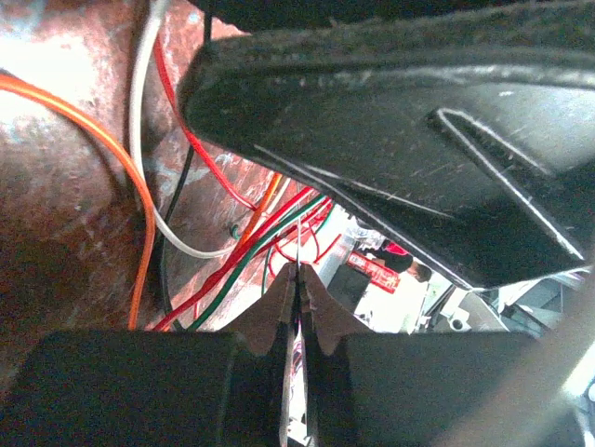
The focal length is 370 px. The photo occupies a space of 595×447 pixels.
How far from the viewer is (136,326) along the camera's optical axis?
109 millimetres

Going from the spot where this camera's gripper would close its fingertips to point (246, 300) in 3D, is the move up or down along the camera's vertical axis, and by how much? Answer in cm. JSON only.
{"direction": "down", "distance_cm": 2.8}

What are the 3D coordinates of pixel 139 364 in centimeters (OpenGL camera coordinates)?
(-1.4, -1.3, -3.3)

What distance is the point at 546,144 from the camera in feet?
0.20

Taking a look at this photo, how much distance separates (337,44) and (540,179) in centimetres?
4.8

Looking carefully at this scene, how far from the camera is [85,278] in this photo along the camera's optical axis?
0.256ft

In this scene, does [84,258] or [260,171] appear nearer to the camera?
[84,258]

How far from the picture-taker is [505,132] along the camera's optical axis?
0.06 metres

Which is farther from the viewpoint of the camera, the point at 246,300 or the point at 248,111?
the point at 246,300

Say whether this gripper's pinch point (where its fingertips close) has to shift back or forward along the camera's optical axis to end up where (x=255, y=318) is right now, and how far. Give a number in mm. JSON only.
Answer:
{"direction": "back", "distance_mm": 61}

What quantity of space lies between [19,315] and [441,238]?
0.09 metres

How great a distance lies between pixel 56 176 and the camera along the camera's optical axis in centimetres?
6.0

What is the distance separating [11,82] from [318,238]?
1.041 feet

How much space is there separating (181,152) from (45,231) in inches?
1.41

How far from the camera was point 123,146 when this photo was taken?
7.0cm

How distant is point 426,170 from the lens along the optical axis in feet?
0.21

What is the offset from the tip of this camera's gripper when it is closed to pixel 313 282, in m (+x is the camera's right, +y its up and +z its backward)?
(0.011, -0.001, 0.031)

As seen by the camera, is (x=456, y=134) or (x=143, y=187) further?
(x=143, y=187)

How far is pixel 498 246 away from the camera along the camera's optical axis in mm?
83

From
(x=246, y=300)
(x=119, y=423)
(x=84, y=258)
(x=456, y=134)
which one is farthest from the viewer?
(x=246, y=300)

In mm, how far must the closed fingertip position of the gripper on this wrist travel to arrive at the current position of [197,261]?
37

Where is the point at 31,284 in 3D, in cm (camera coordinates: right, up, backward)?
(-4.9, -1.1, -6.5)

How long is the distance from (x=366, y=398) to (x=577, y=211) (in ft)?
0.22

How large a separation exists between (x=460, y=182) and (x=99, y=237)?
7.3cm

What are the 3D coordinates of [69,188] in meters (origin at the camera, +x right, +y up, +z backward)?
(-0.040, 0.006, -0.063)

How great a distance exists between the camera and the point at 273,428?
0.07 metres

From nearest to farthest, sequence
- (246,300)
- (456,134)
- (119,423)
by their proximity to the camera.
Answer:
(119,423) → (456,134) → (246,300)
